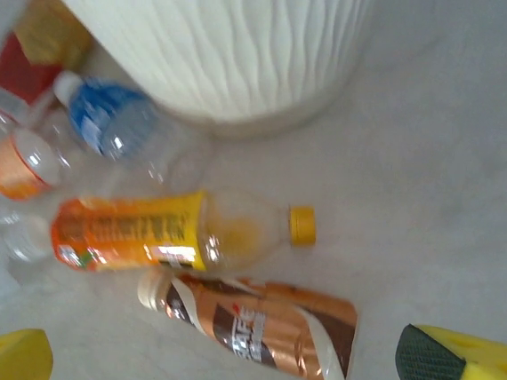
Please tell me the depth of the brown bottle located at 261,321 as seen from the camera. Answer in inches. approx. 9 inches
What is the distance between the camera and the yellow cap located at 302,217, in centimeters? approx. 25 centimeters
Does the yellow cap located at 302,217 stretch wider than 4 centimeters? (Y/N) N
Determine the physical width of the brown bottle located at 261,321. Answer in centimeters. approx. 5 centimeters
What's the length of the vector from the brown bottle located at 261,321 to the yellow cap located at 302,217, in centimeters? approx. 8 centimeters
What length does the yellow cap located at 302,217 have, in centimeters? approx. 3 centimeters
